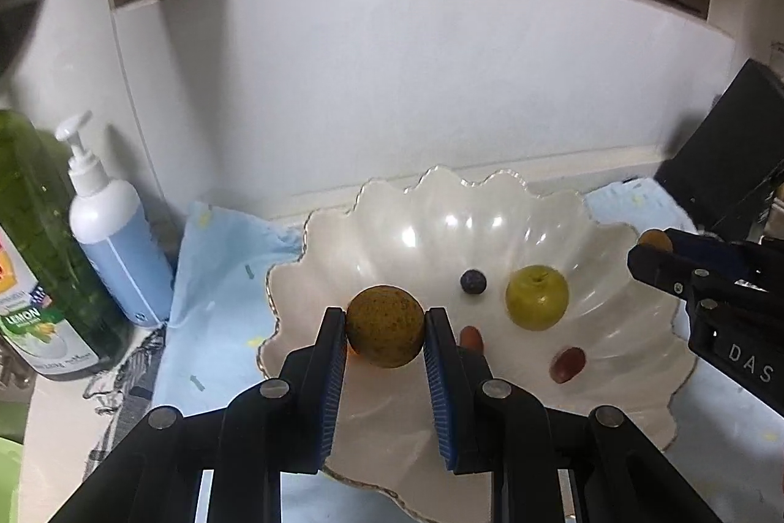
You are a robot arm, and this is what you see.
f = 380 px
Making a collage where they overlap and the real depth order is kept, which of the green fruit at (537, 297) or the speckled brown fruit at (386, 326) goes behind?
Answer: the green fruit
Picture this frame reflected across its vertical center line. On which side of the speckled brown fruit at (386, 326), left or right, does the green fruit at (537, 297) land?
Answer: left
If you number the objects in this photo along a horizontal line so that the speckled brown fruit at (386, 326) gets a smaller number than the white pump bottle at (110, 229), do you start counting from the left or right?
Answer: right
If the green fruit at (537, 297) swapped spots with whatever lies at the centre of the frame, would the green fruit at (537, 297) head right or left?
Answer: left
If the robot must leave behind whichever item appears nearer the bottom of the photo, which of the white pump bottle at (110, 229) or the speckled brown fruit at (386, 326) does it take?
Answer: the white pump bottle
